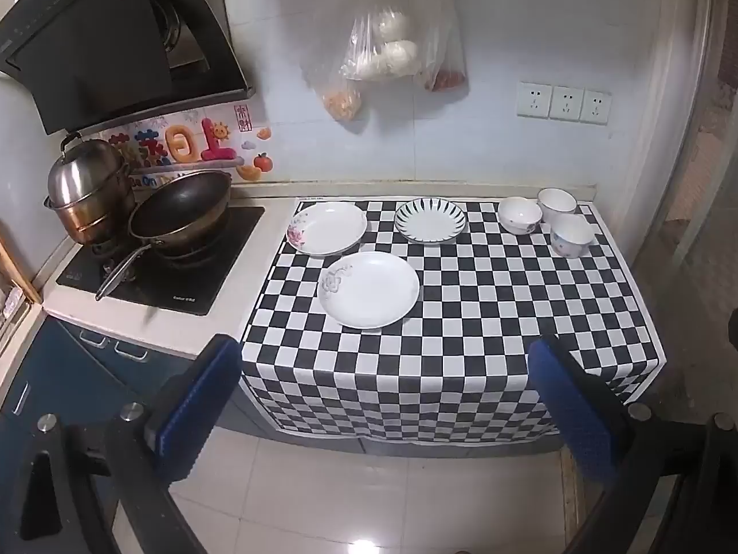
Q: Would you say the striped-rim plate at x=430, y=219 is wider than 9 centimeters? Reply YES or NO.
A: YES
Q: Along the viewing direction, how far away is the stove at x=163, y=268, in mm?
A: Approx. 808 millimeters
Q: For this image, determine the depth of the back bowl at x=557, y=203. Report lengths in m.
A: Approx. 0.83 meters
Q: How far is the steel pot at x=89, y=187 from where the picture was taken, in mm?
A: Approx. 728 millimeters
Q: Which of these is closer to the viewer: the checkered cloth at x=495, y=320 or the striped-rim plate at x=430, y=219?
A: The checkered cloth
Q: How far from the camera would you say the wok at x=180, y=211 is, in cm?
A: Approx. 87 centimeters
